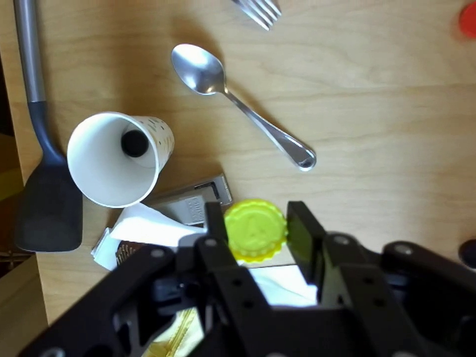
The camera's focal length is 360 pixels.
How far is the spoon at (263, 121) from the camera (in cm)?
38.6
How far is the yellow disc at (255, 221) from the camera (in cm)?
16.0
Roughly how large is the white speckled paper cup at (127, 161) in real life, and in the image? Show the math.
Actual size ≈ 9.2 cm
Edges: (67, 153), (163, 166)
Size in the image = √((163 - 67)² + (166 - 153)²) = 97 px
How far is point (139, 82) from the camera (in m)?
0.416
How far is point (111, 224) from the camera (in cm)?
47.1
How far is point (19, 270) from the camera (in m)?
1.226
